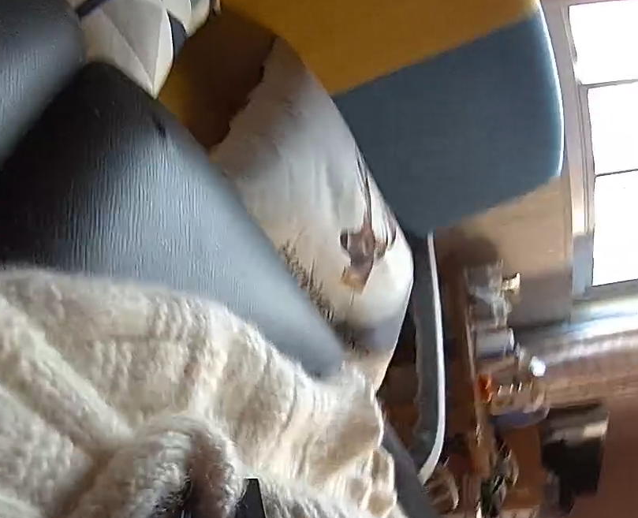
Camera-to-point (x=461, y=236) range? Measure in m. 1.31 metres
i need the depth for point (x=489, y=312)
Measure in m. 1.27 metres
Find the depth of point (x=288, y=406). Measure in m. 0.15 metres
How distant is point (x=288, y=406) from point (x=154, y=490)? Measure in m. 0.07 metres
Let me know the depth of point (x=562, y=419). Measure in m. 2.15 metres
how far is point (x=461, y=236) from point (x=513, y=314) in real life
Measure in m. 0.43 metres
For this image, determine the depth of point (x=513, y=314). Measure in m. 1.56 metres
